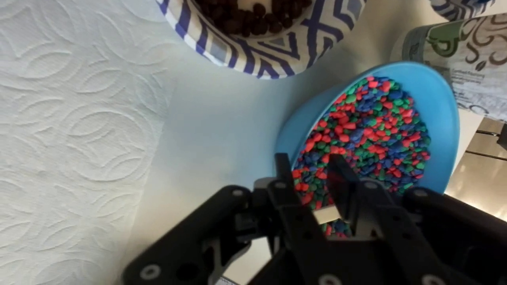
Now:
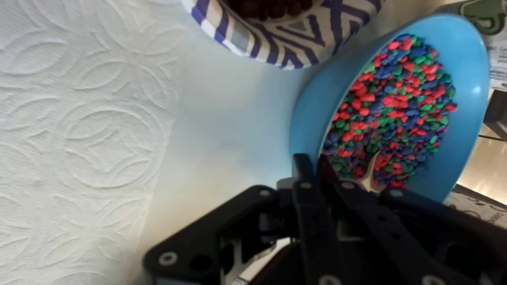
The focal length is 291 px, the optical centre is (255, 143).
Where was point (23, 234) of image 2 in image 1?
[26, 218]
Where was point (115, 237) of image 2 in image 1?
[108, 228]
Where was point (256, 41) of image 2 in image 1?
[234, 53]
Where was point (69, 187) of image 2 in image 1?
[68, 179]
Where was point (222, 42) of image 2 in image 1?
[202, 54]
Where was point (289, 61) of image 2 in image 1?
[265, 72]
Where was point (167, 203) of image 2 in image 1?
[157, 199]
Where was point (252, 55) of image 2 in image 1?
[230, 65]
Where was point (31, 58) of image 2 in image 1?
[42, 65]
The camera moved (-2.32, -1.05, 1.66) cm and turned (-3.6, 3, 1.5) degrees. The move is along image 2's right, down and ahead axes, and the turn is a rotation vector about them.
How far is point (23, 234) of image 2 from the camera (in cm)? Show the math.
In image 1: (26, 218)
Lens distortion: small
Without the rotation = (26, 218) rotated by (3.6, -3, -1.5) degrees = (6, 208)
Parallax in y = 208 - 234 = -26 px
Pixels from centre = 208 - 143 = 65 px
Depth = (focal length * move down - pixels from centre * move ahead) / parallax = (291 * (-1.05) - 65 * 1.66) / (-26) = (-305.55 - 107.9) / (-26) = -413.45 / (-26) = 15.9 cm
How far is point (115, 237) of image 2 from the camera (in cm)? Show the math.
In image 1: (108, 228)
Lens distortion: small
Without the rotation = (108, 228) rotated by (3.6, -3, -1.5) degrees = (93, 215)
Parallax in x = 93 - 115 = -22 px
Pixels from centre = 93 - 255 = -162 px
Depth = (focal length * move right - pixels from centre * move ahead) / parallax = (291 * (-2.32) - (-162) * 1.66) / (-22) = (-675.12 - (-268.92)) / (-22) = -406.2 / (-22) = 18.5 cm
